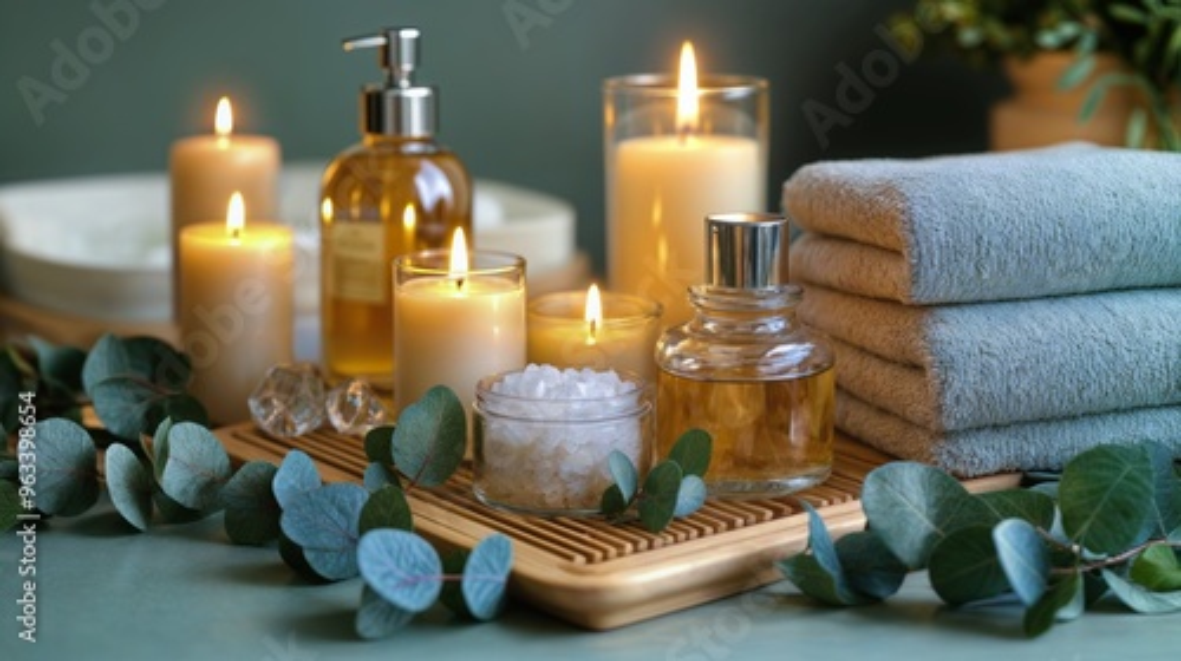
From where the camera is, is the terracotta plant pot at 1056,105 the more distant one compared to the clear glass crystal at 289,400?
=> Yes
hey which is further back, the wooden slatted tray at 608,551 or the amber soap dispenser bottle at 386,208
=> The amber soap dispenser bottle
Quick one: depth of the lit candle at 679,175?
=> Approx. 1.39 meters
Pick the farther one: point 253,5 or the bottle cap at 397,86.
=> Point 253,5
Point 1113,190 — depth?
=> Approx. 1.27 meters
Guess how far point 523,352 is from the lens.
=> Approx. 1.31 meters
